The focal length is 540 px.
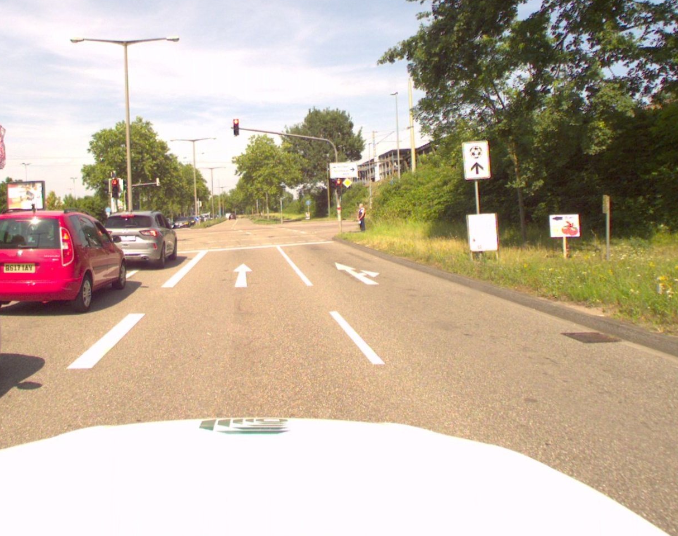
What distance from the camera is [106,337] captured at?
6454 millimetres

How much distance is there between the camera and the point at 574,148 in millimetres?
14322

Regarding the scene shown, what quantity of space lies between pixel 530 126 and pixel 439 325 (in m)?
7.76

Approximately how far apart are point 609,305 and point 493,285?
101 inches

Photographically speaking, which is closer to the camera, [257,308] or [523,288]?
[257,308]

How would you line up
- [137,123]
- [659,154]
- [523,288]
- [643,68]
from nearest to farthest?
1. [523,288]
2. [643,68]
3. [659,154]
4. [137,123]

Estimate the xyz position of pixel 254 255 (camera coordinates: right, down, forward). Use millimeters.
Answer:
(-3062, -421, 18764)

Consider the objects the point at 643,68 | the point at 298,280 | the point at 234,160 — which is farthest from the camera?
the point at 234,160

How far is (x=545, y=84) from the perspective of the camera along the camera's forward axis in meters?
14.1

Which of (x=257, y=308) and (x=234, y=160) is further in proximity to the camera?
(x=234, y=160)

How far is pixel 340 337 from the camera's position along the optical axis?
22.4 feet

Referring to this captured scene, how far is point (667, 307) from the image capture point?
727 centimetres

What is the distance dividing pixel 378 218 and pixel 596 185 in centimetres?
1504

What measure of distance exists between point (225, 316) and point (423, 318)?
2.80m

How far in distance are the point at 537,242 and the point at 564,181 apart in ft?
19.7

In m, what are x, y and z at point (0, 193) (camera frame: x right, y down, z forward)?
(-42.27, -8.87, 60.37)

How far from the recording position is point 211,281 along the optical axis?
39.4ft

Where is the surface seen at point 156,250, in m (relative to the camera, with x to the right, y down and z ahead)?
(-5.05, -0.44, 14.17)

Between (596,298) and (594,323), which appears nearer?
(594,323)

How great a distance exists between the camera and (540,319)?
26.8ft

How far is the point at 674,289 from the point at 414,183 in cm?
2783

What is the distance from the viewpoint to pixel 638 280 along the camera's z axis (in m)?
8.82

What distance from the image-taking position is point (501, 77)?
13.9 metres
